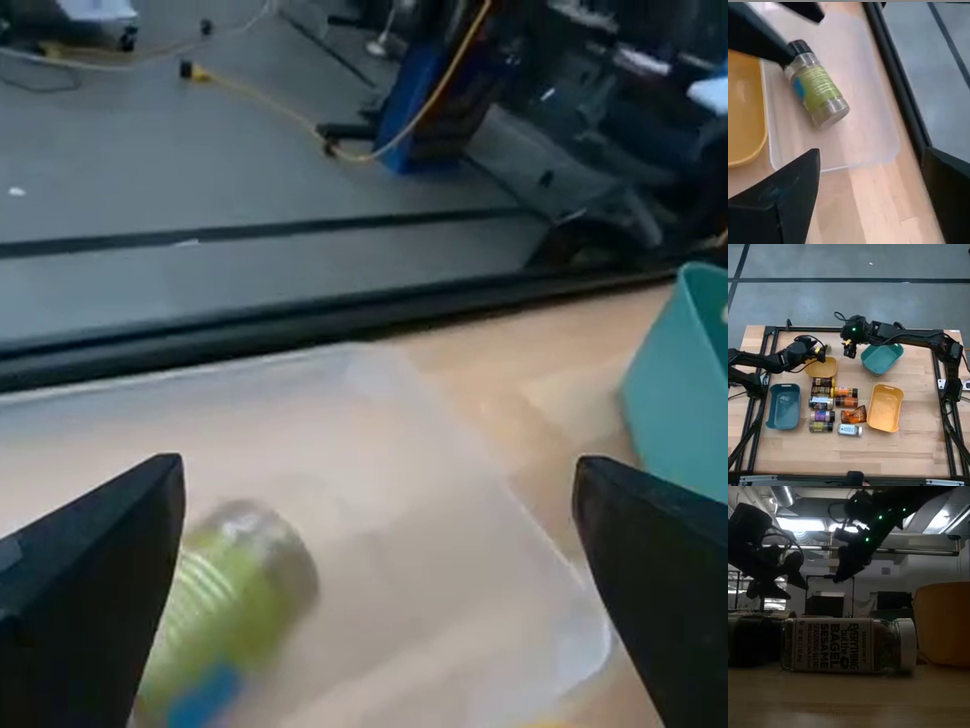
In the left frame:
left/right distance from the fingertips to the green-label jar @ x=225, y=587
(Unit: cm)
3.2 centimeters left.

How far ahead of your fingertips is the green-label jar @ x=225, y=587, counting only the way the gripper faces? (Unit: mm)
~58 millimeters.

